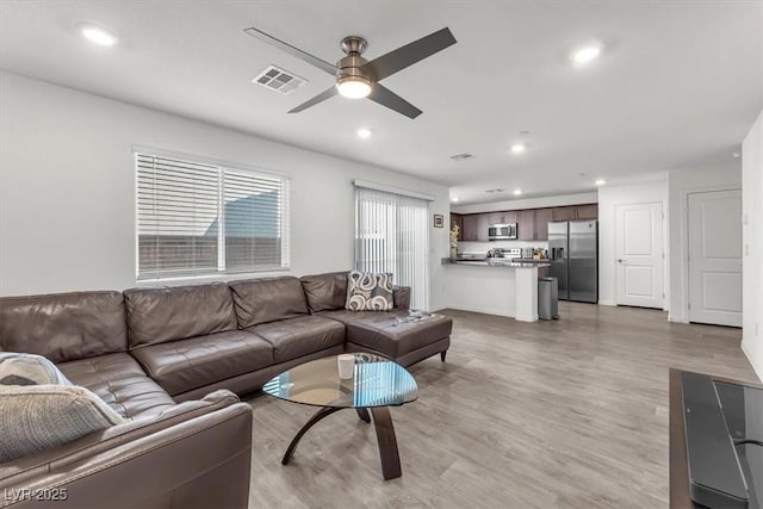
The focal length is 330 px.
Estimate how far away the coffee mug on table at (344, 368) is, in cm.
205.1
